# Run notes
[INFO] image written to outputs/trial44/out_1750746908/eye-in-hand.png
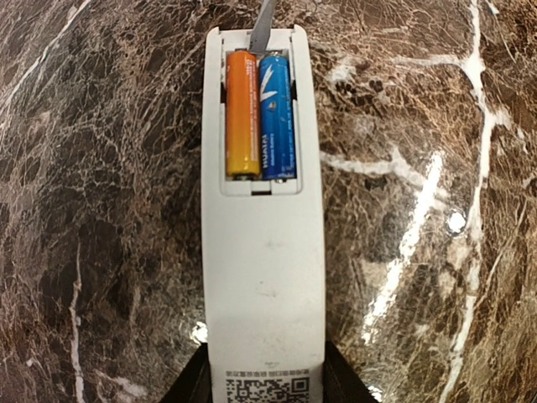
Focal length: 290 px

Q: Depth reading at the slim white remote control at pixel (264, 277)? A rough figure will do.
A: 8cm
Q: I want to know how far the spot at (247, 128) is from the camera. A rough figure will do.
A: 8cm
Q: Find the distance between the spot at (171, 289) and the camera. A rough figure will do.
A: 10cm
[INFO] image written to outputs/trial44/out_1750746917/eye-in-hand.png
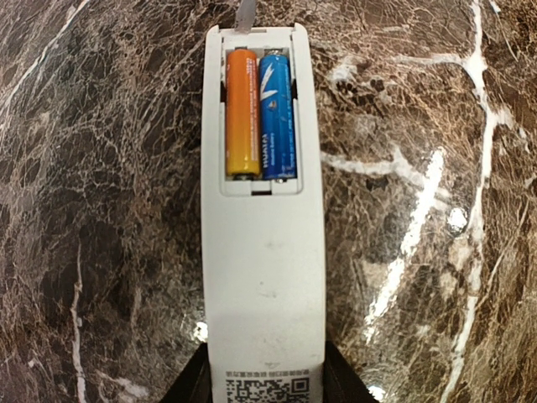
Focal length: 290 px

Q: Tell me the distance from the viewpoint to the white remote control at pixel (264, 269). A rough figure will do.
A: 8cm
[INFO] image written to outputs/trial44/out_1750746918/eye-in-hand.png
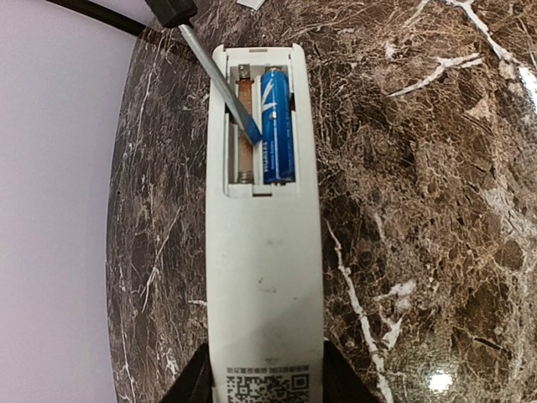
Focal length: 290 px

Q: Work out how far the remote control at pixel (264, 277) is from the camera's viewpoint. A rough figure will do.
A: 8cm
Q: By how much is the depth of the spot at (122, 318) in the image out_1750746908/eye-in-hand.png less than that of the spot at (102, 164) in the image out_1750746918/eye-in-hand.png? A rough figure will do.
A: 44cm
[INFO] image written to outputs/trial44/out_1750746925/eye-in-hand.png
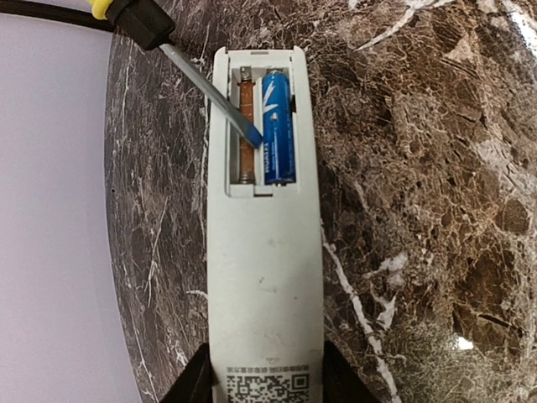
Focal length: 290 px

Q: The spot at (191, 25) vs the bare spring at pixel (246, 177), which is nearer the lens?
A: the bare spring at pixel (246, 177)
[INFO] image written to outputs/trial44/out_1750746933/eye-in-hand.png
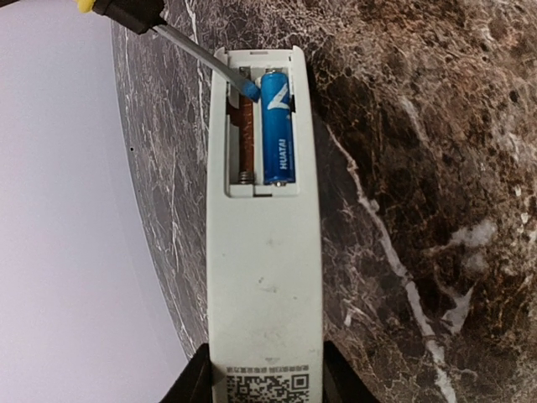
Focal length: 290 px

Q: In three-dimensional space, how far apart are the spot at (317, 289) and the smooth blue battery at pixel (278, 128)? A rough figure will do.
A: 5cm
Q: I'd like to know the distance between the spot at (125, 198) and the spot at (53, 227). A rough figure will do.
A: 15cm
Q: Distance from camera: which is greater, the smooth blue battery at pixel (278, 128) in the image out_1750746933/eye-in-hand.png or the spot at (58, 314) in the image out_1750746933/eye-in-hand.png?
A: the spot at (58, 314) in the image out_1750746933/eye-in-hand.png
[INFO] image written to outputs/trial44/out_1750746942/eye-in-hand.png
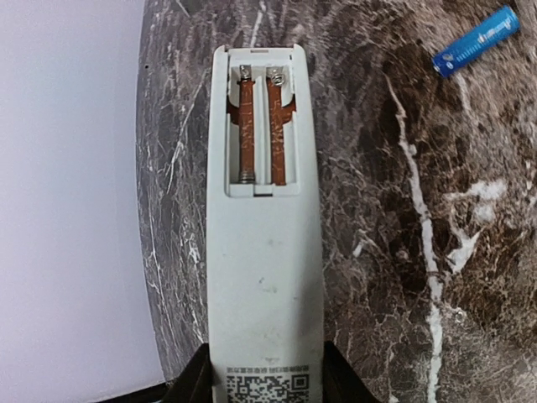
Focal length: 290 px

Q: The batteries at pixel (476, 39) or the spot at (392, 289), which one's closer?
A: the batteries at pixel (476, 39)
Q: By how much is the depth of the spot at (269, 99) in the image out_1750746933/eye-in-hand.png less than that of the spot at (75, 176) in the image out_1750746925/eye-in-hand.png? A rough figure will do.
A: 41cm
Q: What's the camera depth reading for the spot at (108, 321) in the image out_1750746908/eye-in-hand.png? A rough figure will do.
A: 11cm
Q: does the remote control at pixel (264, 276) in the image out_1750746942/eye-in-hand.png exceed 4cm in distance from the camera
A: yes
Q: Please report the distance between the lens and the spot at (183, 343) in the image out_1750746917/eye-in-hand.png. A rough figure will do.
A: 10cm
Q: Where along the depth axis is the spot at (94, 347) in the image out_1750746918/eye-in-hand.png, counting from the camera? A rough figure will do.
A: 45cm
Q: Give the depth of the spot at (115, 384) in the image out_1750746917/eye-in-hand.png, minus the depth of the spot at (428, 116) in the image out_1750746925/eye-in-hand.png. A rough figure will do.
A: -2cm
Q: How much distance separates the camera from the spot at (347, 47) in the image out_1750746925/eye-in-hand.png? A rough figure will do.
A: 15cm
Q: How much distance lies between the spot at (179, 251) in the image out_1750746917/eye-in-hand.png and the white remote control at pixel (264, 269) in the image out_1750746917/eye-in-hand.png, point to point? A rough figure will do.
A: 4cm
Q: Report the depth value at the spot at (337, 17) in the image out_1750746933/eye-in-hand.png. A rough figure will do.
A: 9cm
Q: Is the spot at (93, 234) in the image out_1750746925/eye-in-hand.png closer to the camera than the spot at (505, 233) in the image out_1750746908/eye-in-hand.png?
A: no
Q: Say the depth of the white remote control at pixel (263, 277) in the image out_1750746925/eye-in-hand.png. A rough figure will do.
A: 8cm
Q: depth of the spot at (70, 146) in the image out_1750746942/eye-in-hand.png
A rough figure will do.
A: 43cm
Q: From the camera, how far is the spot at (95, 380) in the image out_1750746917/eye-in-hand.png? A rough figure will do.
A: 10cm
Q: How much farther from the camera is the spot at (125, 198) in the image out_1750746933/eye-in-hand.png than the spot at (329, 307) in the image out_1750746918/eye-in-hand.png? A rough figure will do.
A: 33cm
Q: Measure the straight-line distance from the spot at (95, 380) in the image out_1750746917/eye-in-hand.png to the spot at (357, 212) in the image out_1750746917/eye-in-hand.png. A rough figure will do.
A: 14cm
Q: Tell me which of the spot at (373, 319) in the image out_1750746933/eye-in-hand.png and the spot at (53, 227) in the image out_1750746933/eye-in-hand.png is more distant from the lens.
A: the spot at (53, 227) in the image out_1750746933/eye-in-hand.png
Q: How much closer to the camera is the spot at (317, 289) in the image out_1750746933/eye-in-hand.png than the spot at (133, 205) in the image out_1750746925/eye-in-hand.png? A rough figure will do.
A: 31cm
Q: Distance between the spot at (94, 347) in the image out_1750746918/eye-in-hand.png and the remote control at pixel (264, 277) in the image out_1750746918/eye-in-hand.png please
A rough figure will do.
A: 56cm
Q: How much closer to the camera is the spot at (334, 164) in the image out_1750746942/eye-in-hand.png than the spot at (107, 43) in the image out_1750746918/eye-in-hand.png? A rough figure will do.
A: 44cm
